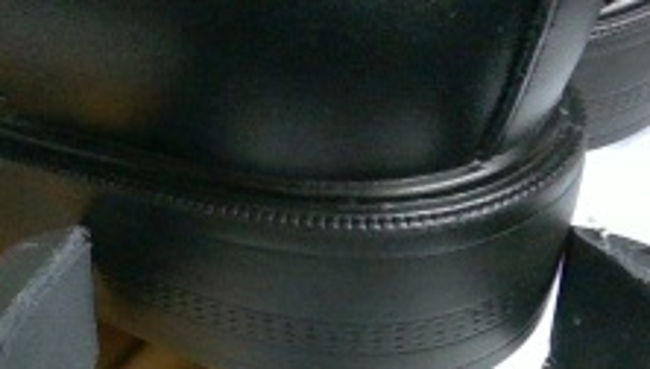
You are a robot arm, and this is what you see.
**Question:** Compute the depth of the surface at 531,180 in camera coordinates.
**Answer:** 0.085 meters.

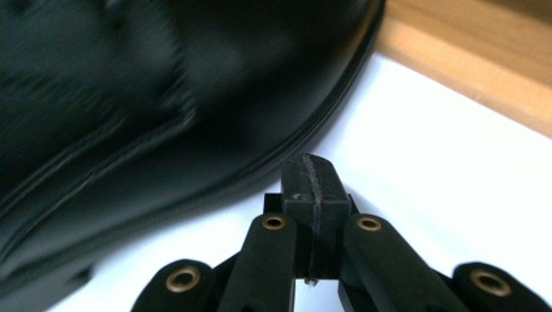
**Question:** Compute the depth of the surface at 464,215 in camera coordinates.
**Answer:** 0.120 meters.

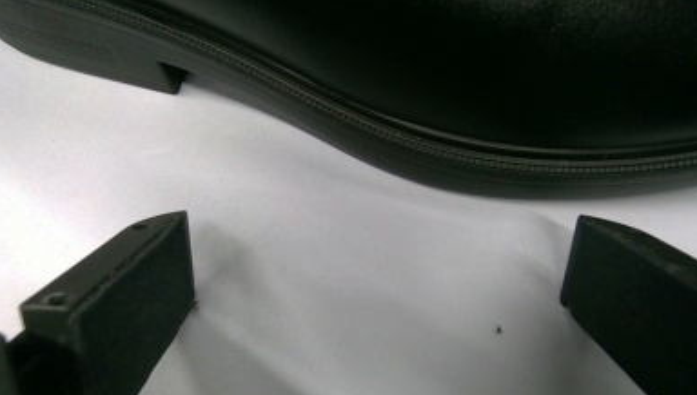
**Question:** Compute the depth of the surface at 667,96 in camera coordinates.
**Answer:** 0.086 meters.

